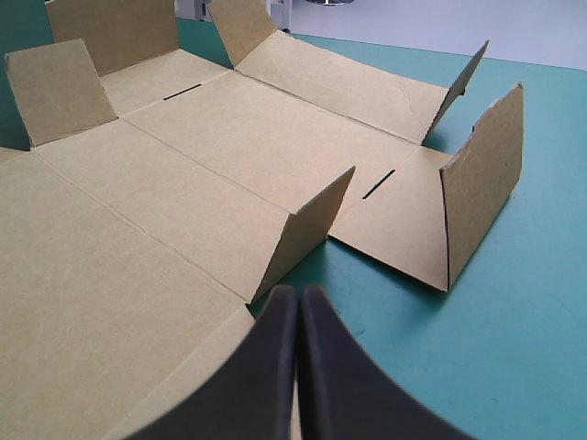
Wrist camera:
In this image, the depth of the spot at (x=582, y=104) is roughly 59.3 cm.
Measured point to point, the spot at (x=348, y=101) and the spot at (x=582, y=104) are 31.0 cm apart.
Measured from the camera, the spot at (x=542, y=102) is 59.1 cm away.
